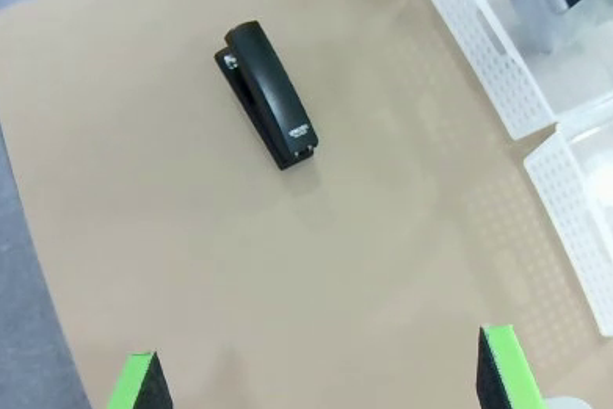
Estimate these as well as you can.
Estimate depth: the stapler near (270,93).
About 43.4cm.
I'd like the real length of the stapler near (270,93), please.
I make the stapler near (270,93) about 12.0cm.
